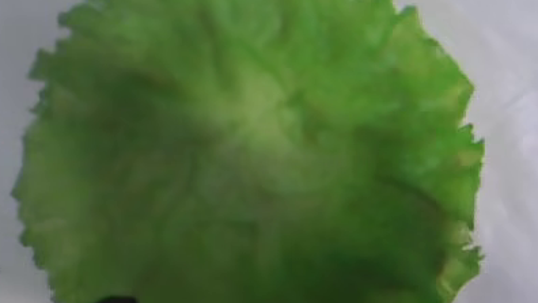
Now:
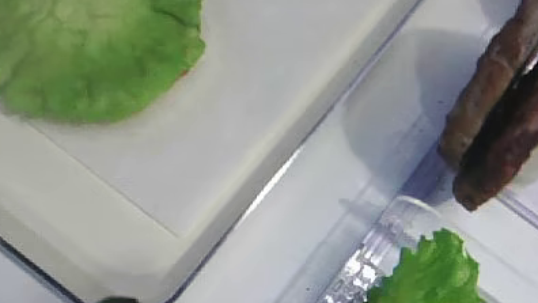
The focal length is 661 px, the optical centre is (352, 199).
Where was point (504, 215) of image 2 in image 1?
out of view
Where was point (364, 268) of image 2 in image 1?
out of view
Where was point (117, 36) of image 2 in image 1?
[313, 234]
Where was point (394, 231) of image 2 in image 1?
out of view
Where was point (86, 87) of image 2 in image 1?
out of view
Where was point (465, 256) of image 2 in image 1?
out of view
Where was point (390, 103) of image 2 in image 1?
out of view
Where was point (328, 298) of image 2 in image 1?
out of view
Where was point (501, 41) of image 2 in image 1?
out of view
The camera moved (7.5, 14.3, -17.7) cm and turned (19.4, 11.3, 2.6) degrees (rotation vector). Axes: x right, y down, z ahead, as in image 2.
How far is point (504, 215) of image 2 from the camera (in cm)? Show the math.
Match in image 1: out of view, so can't triangulate
Depth: about 34.6 cm
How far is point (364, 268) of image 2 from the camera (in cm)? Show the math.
Match in image 1: out of view, so can't triangulate
Depth: about 33.2 cm
